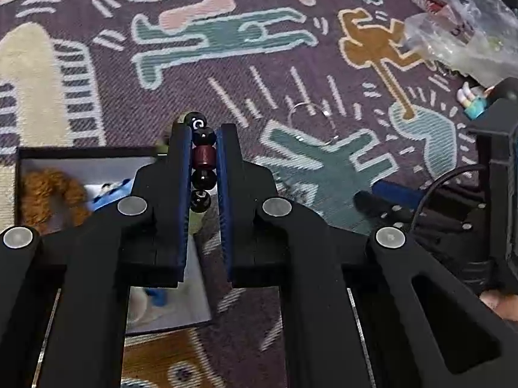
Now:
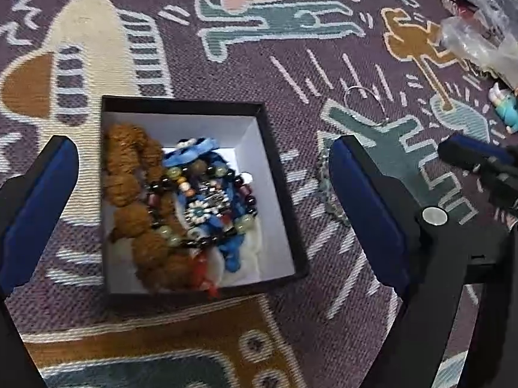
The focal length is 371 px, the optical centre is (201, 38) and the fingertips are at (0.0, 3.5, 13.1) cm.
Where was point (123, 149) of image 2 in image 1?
[36, 199]
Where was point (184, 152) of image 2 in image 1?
[111, 193]
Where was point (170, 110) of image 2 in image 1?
[87, 154]
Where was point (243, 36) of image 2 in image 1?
[180, 57]
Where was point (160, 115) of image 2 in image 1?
[78, 160]
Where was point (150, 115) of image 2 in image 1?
[68, 160]
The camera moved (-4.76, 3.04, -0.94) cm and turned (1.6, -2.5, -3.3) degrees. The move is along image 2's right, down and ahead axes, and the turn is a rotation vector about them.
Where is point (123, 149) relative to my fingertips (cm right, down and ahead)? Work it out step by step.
In image 1: (36, 199)
Lens distortion: too large to triangulate
Estimated depth ~ 19.1 cm
Right of the camera ~ -4.2 cm
Down from the camera ~ 6.0 cm
Offset = (right, down, depth) - fingertips = (-4.2, 6.0, 19.1) - (0.0, 3.5, 13.1) = (-4.2, 2.5, 6.0) cm
Is that point where the fingertips would close? no
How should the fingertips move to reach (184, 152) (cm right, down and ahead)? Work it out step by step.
In image 1: (111, 193)
Lens distortion: too large to triangulate
Estimated depth ~ 21.9 cm
Right of the camera ~ -1.0 cm
Down from the camera ~ 6.9 cm
Offset = (right, down, depth) - fingertips = (-1.0, 6.9, 21.9) - (0.0, 3.5, 13.1) = (-1.0, 3.4, 8.8) cm
Is that point where the fingertips would close? no
